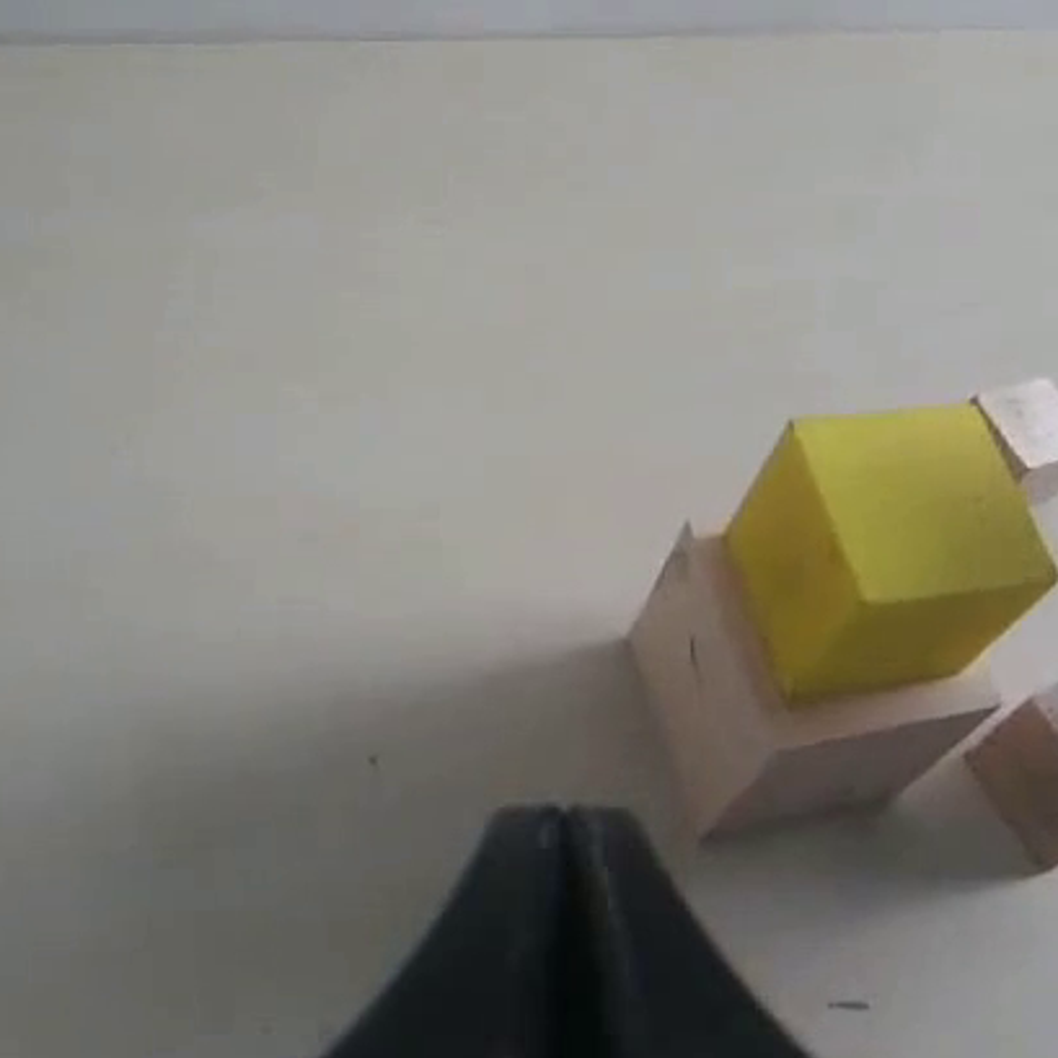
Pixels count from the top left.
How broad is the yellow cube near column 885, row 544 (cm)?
roughly 8.2 centimeters
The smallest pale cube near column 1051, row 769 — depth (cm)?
43.1 centimeters.
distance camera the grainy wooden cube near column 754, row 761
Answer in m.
0.381 meters or so.
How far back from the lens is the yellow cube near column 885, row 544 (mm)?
333 millimeters.
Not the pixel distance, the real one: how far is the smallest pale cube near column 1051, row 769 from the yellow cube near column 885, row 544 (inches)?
roughly 5.8 inches
